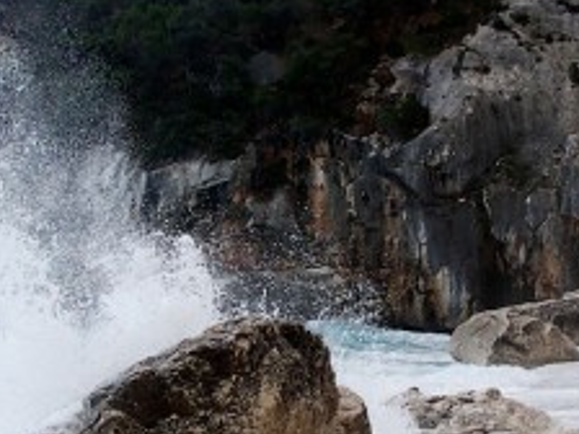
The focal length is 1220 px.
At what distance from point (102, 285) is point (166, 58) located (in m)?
23.5

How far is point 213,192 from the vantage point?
1367 inches

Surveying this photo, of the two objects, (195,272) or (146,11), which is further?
(146,11)

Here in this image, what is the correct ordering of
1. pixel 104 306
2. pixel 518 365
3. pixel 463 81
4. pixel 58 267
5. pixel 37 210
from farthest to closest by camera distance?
1. pixel 37 210
2. pixel 463 81
3. pixel 58 267
4. pixel 518 365
5. pixel 104 306

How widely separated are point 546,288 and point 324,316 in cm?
559

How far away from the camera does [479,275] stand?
29574mm

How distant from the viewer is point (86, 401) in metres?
6.84

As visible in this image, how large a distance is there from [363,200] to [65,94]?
12.4m

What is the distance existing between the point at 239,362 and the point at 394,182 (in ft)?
81.3

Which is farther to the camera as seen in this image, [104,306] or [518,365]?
[518,365]

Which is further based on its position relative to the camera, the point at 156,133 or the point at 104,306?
the point at 156,133

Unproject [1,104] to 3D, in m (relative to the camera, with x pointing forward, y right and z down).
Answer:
(43.32, -9.98, -3.85)

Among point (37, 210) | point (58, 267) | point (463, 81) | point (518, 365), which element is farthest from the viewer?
point (37, 210)

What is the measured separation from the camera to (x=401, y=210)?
1213 inches

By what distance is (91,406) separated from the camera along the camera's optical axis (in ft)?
21.9

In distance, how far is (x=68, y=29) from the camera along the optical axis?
4195cm

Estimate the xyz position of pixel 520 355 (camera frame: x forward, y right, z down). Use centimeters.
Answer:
(1734, 331, 198)

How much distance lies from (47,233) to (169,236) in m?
4.39

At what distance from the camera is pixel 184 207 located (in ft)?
115

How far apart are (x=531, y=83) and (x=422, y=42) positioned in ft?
12.3

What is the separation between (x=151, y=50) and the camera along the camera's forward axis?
37.6 metres

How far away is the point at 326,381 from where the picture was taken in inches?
283

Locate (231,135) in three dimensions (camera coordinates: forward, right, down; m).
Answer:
(35.15, -1.64, -2.28)
